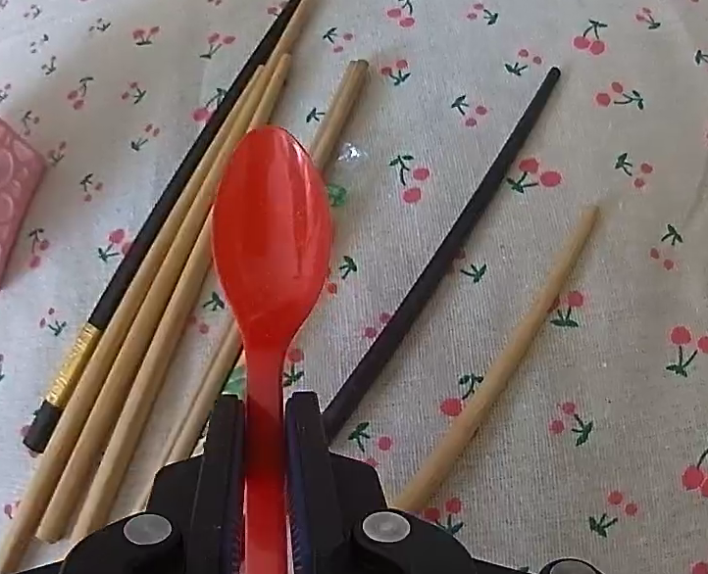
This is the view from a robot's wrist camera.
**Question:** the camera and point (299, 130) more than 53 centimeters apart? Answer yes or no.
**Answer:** no

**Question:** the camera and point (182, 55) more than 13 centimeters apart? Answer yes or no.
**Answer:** yes

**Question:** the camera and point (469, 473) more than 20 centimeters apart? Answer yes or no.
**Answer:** no

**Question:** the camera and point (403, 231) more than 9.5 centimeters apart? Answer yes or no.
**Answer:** yes

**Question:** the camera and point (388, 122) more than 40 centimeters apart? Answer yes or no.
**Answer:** no

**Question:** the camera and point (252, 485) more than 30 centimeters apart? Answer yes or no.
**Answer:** no

